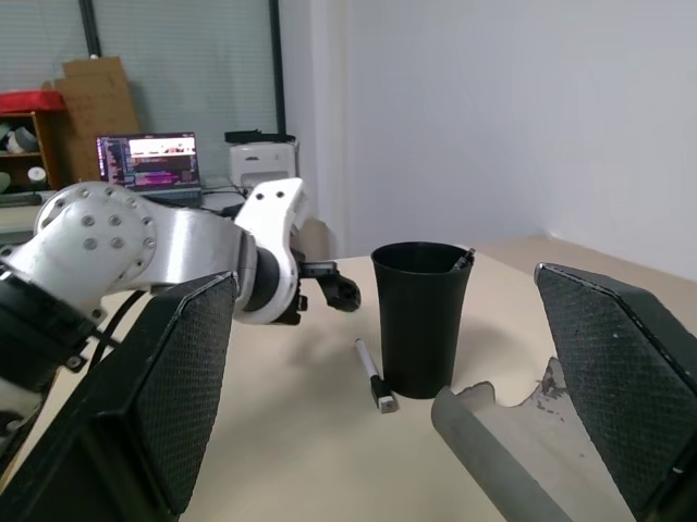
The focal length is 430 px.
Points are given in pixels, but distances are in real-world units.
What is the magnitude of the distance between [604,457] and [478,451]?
8.97 inches

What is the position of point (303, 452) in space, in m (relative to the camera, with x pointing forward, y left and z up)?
(0.307, 0.029, -0.138)

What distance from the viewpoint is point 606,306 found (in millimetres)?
75

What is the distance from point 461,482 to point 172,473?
0.867ft

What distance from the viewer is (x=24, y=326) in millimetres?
205

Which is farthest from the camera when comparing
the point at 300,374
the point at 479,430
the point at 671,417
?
the point at 300,374

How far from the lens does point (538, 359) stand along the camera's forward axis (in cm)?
41.7

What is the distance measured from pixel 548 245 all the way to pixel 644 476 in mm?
805

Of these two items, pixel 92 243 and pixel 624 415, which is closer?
pixel 624 415

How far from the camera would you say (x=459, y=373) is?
1.308 ft

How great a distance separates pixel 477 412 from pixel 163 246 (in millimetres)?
266

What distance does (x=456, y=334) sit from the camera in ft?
1.176

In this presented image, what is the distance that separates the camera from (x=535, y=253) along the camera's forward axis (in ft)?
2.461

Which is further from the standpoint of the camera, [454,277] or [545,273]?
[454,277]

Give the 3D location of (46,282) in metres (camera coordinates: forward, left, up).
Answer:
(0.209, 0.146, -0.011)

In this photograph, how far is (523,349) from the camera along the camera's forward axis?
0.435 meters

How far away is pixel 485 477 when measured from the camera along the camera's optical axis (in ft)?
0.900

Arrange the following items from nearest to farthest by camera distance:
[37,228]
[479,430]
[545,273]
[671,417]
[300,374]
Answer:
[671,417] → [545,273] → [37,228] → [479,430] → [300,374]

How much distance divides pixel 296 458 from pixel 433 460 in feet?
0.314

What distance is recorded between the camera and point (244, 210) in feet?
1.051

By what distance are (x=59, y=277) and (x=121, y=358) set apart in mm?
183

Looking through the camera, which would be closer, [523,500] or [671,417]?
[671,417]

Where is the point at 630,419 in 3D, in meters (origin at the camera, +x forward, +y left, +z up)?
(0.069, -0.046, -0.026)
